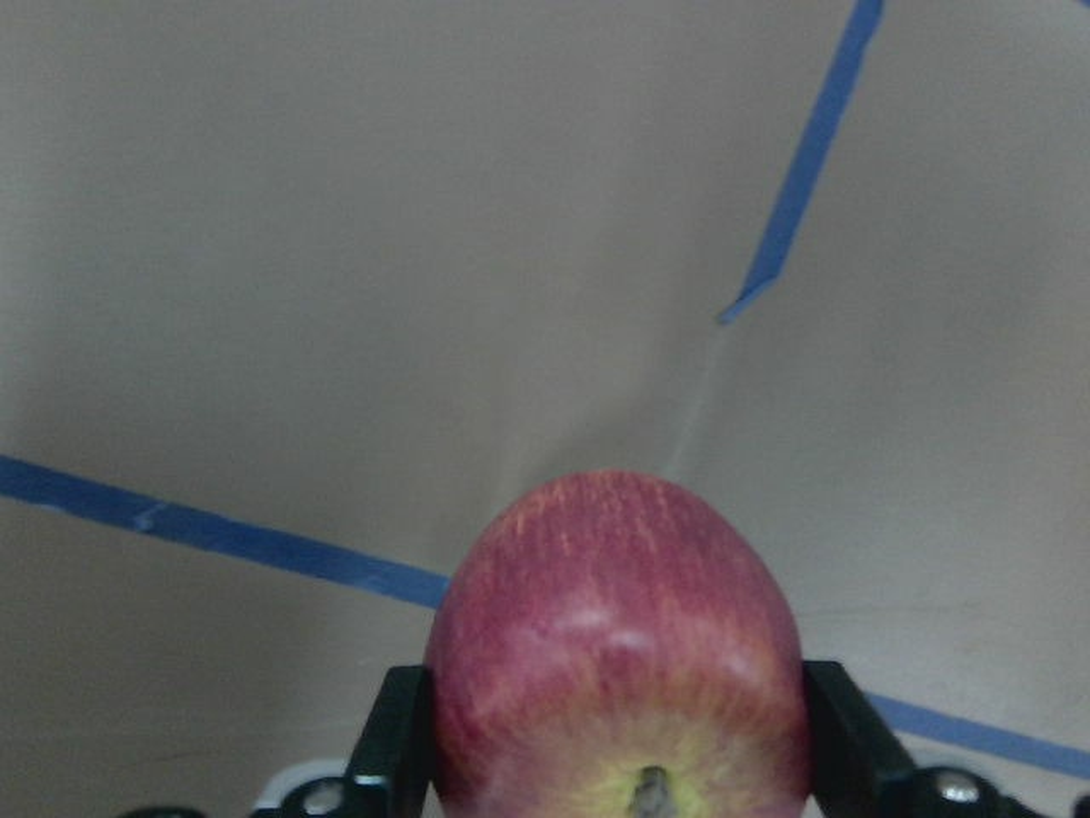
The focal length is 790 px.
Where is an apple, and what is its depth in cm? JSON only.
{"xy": [615, 660], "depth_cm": 13.1}
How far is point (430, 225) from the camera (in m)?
0.213
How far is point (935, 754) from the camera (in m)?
0.270
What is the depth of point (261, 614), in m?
0.216
